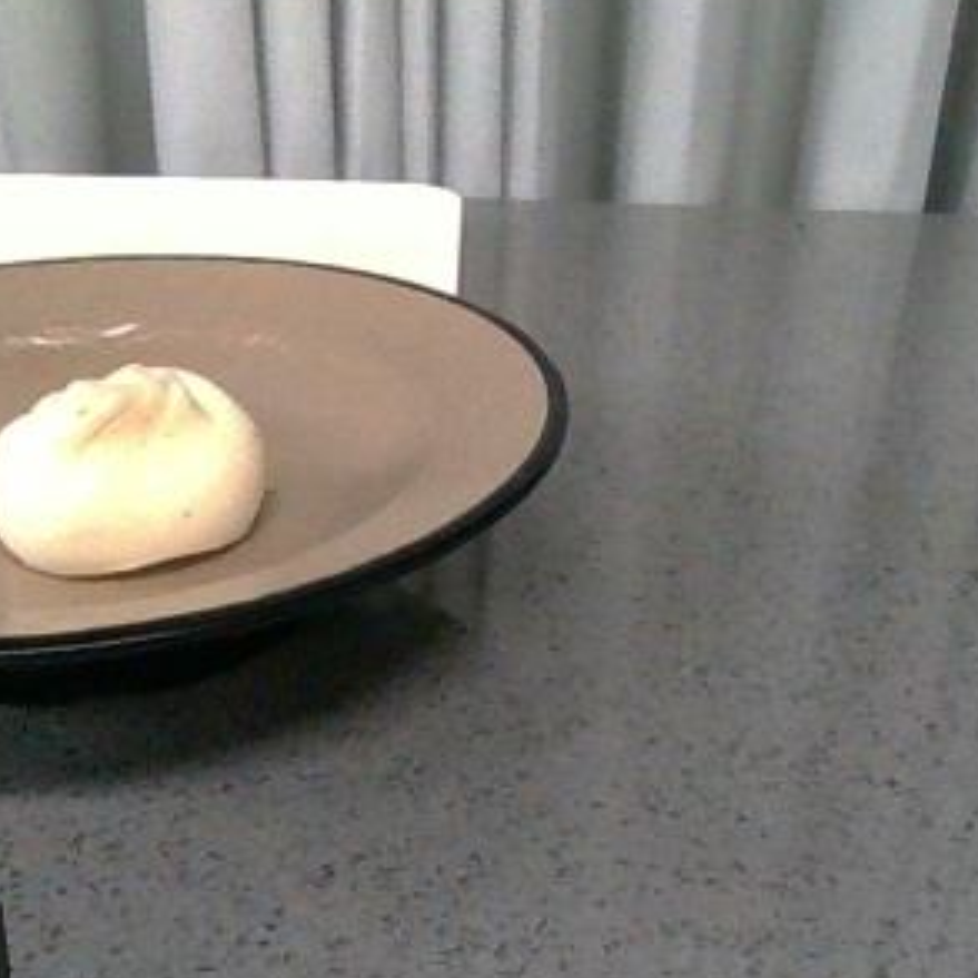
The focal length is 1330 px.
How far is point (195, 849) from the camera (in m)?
0.236
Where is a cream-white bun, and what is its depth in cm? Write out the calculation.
Location: (128, 472)
Edge pixels: (101, 379), (148, 566)
Size in the image = sqrt((148 - 101)^2 + (566 - 379)^2) = 193 px
True size: about 4.0 cm
Distance from the camera = focal length * true size / size in the image = 1330 * 4.0 / 193 = 27.6 cm
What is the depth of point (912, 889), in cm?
22.9
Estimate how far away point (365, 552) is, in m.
0.244
